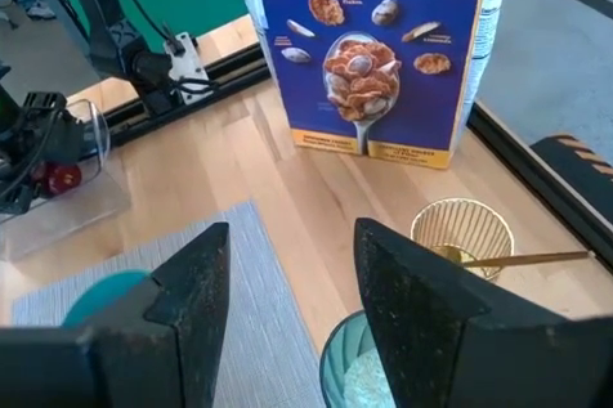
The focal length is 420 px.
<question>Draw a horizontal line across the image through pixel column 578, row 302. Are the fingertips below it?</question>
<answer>no</answer>
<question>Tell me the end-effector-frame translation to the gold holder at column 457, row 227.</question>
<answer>right by 190 mm / down by 129 mm / forward by 256 mm</answer>
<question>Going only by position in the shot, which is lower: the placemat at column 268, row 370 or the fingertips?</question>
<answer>the placemat at column 268, row 370</answer>
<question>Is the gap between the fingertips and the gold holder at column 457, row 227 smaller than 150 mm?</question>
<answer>no</answer>
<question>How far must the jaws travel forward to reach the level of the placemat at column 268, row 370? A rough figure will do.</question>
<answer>241 mm</answer>
